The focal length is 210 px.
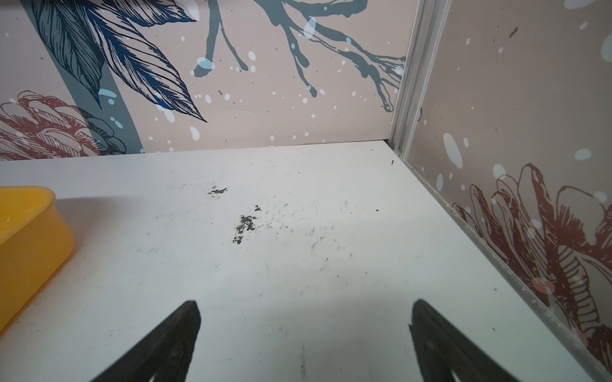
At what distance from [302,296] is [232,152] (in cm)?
31.6

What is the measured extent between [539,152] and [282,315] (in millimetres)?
316

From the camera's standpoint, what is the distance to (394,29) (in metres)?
0.397

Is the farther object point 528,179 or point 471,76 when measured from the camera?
point 471,76

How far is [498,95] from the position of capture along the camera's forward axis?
274 mm

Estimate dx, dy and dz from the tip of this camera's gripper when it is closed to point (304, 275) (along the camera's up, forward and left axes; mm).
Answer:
(-37, 136, 0)

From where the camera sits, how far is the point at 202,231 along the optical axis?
27.7cm

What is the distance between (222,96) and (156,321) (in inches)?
14.70

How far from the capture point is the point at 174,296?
0.212m

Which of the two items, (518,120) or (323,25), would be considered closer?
(518,120)

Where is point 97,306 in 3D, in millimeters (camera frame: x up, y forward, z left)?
(-106, 205, 199)

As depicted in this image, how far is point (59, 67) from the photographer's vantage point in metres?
0.376

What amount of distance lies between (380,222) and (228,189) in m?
0.235

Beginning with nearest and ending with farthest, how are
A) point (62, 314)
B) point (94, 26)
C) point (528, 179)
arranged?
point (62, 314), point (528, 179), point (94, 26)

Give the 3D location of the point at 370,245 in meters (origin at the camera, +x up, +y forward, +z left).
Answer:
(-0.066, 0.260, -0.079)

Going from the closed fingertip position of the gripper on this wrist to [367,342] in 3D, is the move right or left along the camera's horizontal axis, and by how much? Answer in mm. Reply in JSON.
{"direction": "right", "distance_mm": 55}

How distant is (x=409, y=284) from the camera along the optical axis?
0.731 ft

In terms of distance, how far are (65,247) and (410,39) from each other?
0.593 metres

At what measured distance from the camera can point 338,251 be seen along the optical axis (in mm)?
254

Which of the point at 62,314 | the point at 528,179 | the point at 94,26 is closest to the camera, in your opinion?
the point at 62,314

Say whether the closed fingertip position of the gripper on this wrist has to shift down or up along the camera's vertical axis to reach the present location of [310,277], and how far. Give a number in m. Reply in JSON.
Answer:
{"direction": "down", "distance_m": 0.039}

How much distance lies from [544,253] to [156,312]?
413 millimetres

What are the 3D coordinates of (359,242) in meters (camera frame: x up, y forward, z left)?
(-0.063, 0.264, -0.066)

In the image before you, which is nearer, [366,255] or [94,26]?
[366,255]

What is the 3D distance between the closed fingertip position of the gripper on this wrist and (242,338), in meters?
0.126

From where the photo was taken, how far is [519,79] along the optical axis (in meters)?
0.248

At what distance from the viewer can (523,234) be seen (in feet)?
0.852
